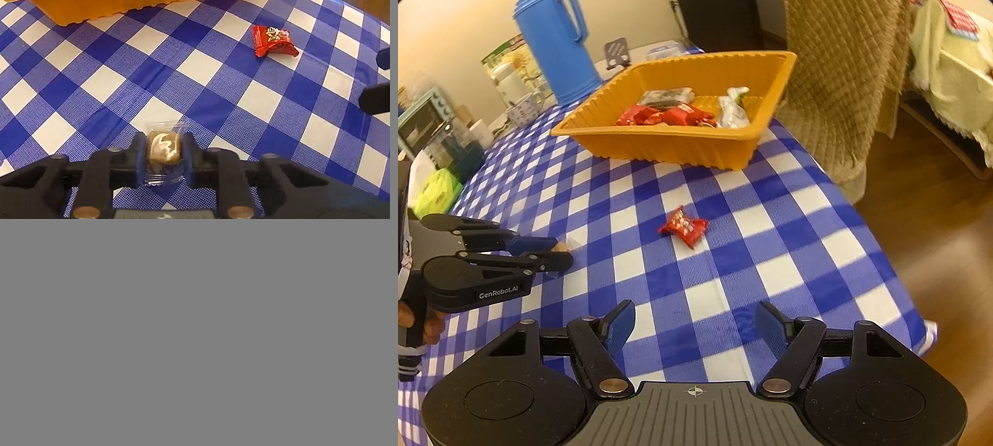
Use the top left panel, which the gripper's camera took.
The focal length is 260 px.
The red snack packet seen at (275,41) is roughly 2.2 centimetres across.
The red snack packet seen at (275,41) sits 20.3 centimetres from the camera.
